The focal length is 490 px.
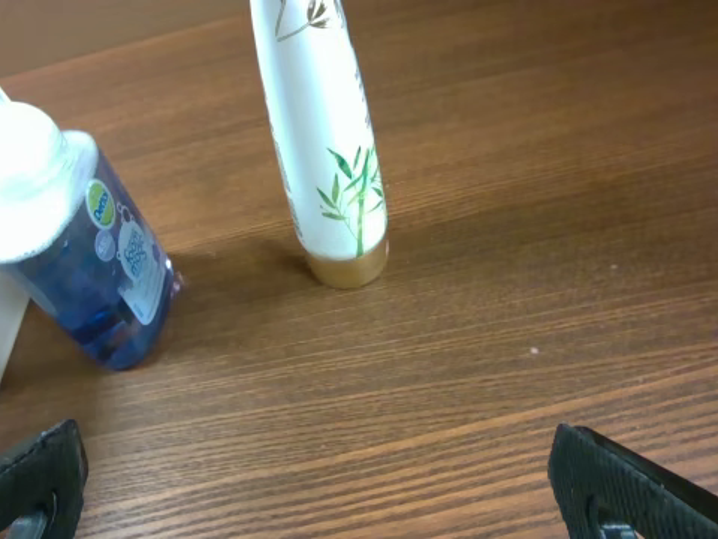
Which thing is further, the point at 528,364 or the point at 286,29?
the point at 528,364

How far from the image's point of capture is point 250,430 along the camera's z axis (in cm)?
22.7

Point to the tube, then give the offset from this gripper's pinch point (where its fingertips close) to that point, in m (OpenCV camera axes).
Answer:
(328, 165), offset (-0.007, -0.078, 0.110)

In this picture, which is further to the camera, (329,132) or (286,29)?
(329,132)

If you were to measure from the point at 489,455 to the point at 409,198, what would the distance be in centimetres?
16.3

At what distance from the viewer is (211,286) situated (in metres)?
0.29

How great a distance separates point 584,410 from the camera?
0.21 meters

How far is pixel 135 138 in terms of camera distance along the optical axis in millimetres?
401

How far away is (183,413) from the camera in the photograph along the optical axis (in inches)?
9.28

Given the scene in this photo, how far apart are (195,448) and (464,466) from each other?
12.2 cm

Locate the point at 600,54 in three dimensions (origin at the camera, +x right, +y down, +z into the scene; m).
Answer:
(0.187, -0.167, 0.385)

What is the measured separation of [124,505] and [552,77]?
392 mm

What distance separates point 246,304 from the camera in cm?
27.4

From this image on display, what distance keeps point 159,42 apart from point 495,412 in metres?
0.52

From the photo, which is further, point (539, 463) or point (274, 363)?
point (274, 363)

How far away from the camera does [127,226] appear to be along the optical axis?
23.1 centimetres

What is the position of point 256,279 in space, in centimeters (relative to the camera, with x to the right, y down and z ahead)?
(-6.1, 0.6, 28.5)

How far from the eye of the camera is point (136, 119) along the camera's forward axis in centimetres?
42.1
